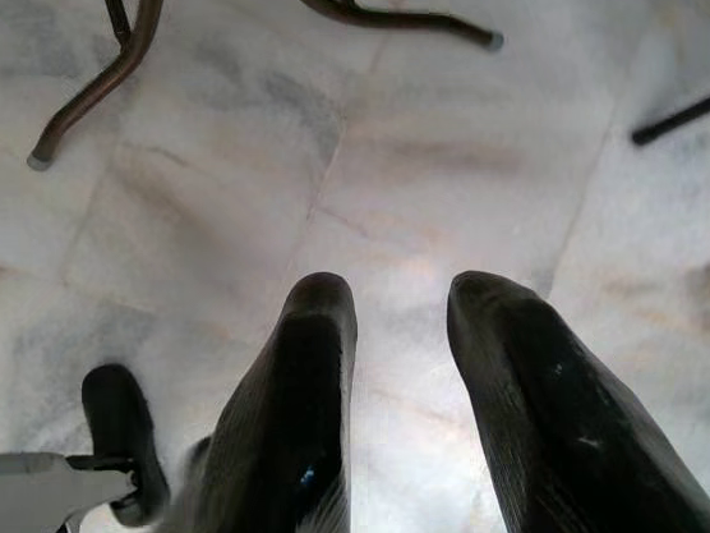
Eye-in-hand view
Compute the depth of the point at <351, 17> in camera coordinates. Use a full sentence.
The camera depth at the point at <351, 17> is 537 millimeters.
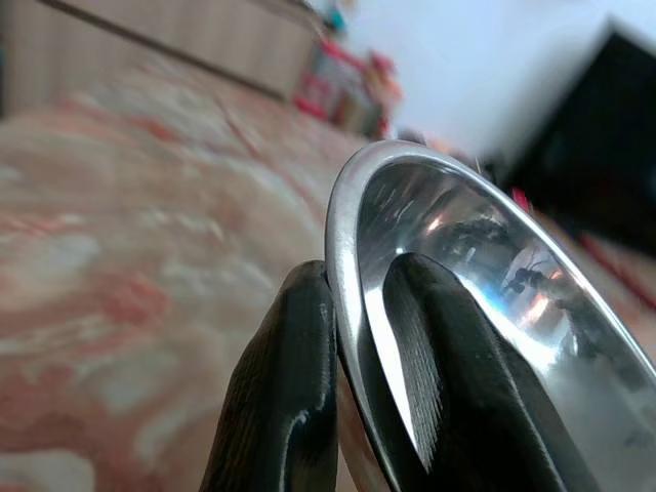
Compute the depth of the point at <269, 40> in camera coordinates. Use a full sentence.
The camera depth at the point at <269, 40> is 882 millimeters.
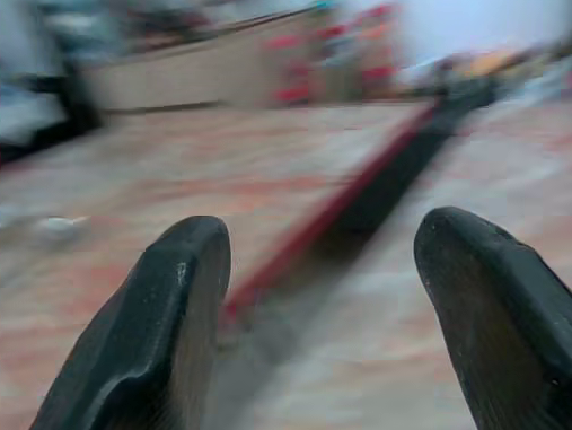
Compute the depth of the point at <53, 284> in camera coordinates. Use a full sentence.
The camera depth at the point at <53, 284> is 441 millimeters.
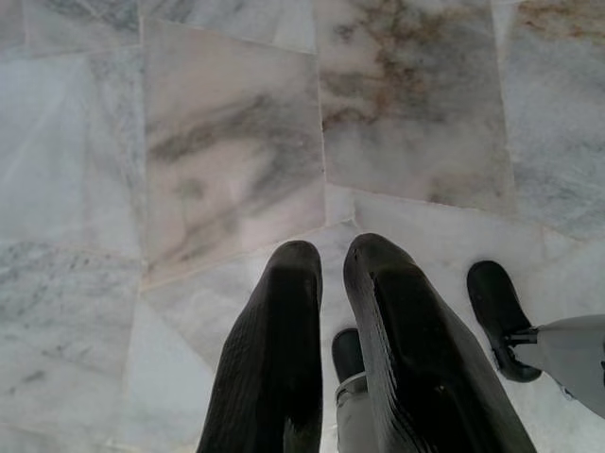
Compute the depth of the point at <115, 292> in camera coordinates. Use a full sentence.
The camera depth at the point at <115, 292> is 707 millimeters.
